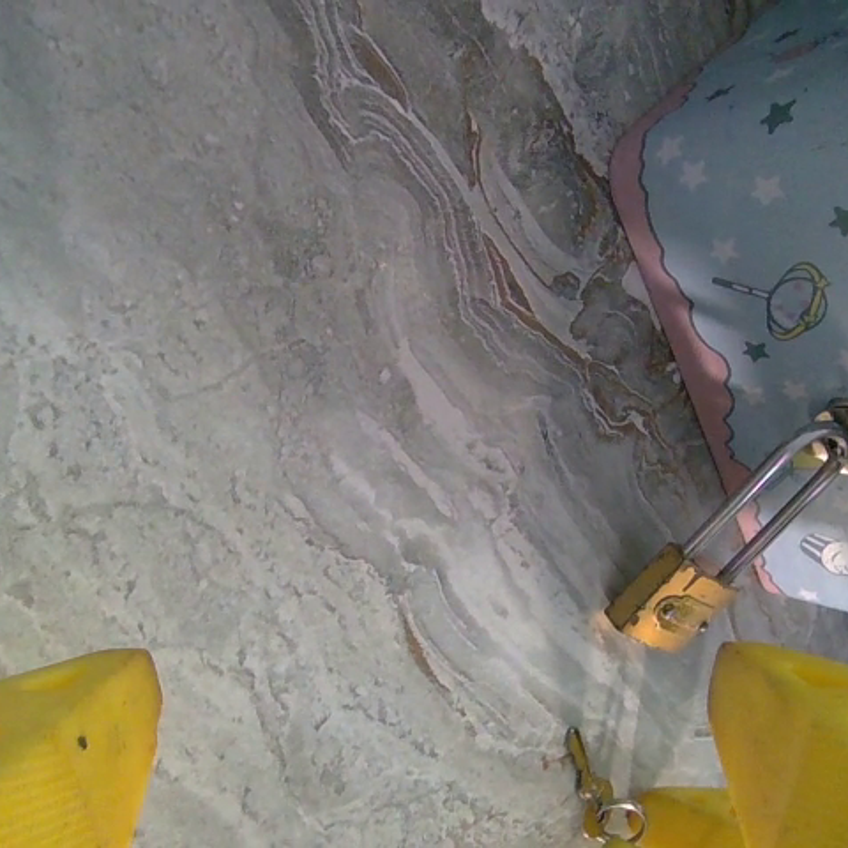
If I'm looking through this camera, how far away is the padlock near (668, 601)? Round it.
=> 17 cm
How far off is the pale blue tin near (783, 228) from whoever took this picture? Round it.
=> 15 cm
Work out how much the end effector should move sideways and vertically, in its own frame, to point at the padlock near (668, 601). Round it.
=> Right: 6 cm, down: 4 cm
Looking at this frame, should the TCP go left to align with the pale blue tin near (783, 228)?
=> No
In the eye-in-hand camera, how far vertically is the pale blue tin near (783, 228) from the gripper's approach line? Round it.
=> Up: 5 cm
